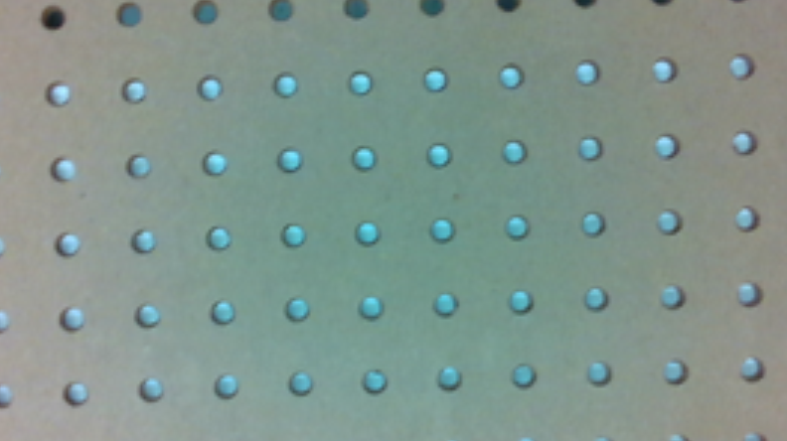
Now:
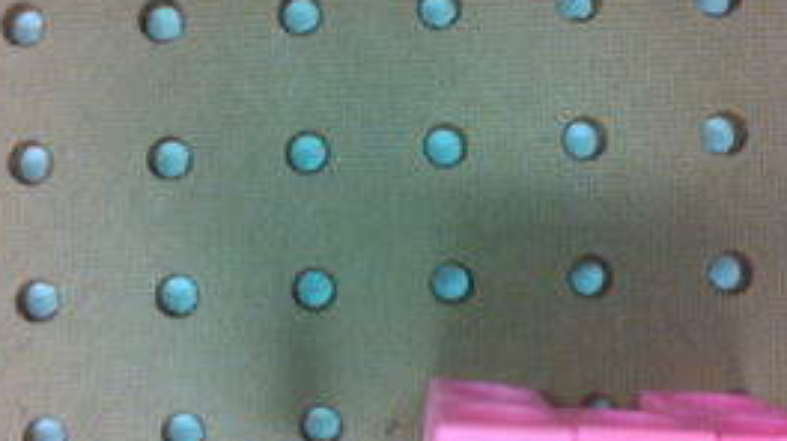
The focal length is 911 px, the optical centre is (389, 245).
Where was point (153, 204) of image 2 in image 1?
out of view
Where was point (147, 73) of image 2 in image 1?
[67, 422]
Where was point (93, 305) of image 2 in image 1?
out of view
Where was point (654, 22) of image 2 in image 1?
[340, 396]
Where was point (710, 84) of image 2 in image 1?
[370, 430]
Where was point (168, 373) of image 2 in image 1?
out of view
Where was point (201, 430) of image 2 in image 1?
out of view
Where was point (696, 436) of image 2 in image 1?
out of view
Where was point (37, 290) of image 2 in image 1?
out of view
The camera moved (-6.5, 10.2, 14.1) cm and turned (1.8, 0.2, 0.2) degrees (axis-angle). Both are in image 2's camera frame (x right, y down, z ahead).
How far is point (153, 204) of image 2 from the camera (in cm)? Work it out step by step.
In image 1: out of view, so can't triangulate
Depth by eye ≈ 16.7 cm
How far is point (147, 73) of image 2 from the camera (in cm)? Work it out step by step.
In image 1: (67, 422)
Lens distortion: small
With the camera's turn undone = (67, 422) rotated by (-1.8, -0.2, -0.2) degrees = (62, 453)
Parallax in y = 453 - 73 = 380 px
Pixels from centre = 453 - 245 = 208 px
Depth = (focal length * move down - pixels from centre * move ahead) / parallax = (911 * 10.2 - 208 * 14.1) / 380 = (9292.2 - 2932.8) / 380 = 6359.4 / 380 = 16.7 cm
